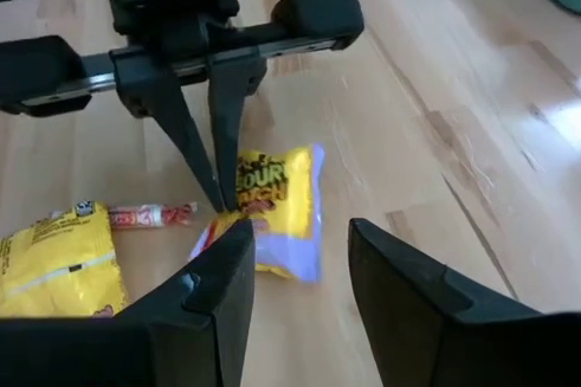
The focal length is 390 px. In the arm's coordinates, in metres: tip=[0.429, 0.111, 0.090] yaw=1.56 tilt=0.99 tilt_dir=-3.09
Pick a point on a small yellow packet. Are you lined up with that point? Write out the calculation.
Small yellow packet: at (47, 272)
Going straight down, the gripper lands at: (311, 328)
Offset right in the image ≈ -0.127 m
Offset up in the image ≈ 0.022 m
Image right, in the arm's axes = (cos(yaw), sin(yaw)) = (cos(1.56), sin(1.56)) = (0.011, 1.000)
Image up, in the arm's axes = (-sin(yaw), cos(yaw)) = (-1.000, 0.011)
Move = offset right * image right + offset up * image up = -0.127 * (0.011, 1.000) + 0.022 * (-1.000, 0.011) = (-0.023, -0.127) m
Target = tip + move = (0.429, 0.111) + (-0.023, -0.127) = (0.406, -0.016) m
Length of the move = sqrt((-0.023)^2 + (-0.127)^2) = 0.129 m
Lined up (within 0.02 m)? 0.129 >= 0.02, so no
